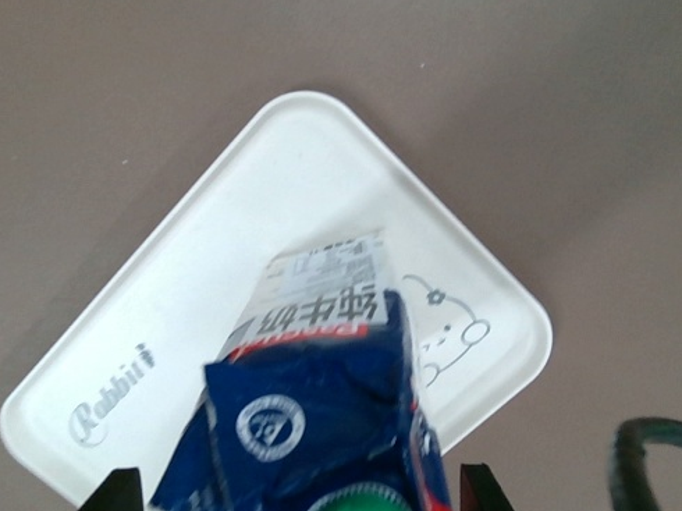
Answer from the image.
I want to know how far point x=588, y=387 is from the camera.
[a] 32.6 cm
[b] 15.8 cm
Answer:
a
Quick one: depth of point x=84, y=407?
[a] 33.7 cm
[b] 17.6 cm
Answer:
a
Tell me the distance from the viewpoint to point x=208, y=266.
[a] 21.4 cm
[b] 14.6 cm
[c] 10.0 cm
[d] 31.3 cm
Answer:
d
